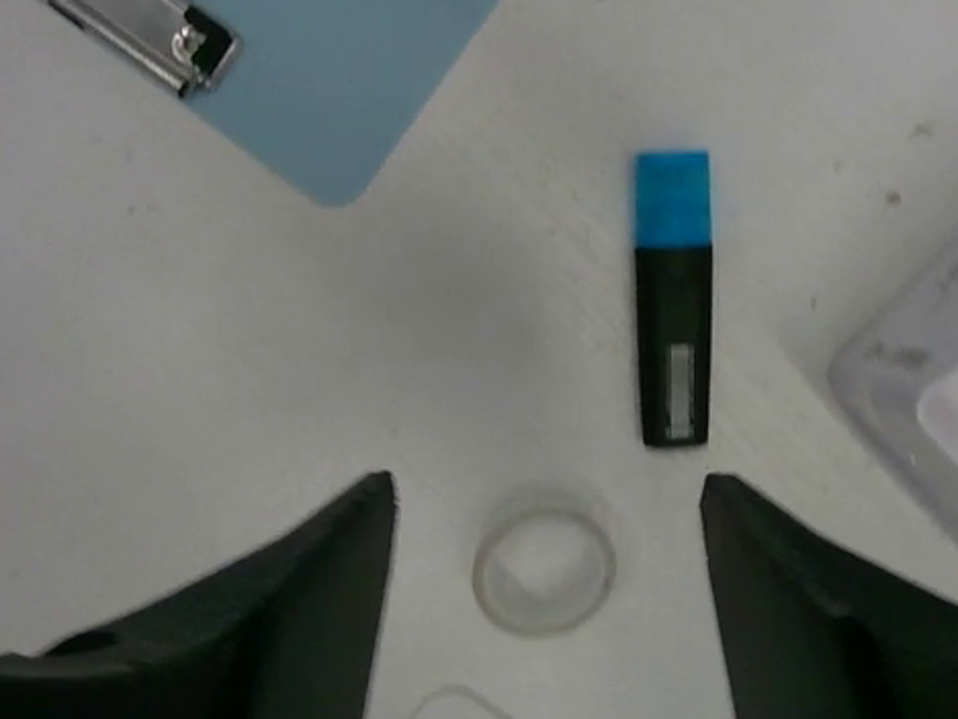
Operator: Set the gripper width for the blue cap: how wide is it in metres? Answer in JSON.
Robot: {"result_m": 0.025}
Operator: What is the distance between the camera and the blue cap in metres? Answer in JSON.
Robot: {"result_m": 0.275}
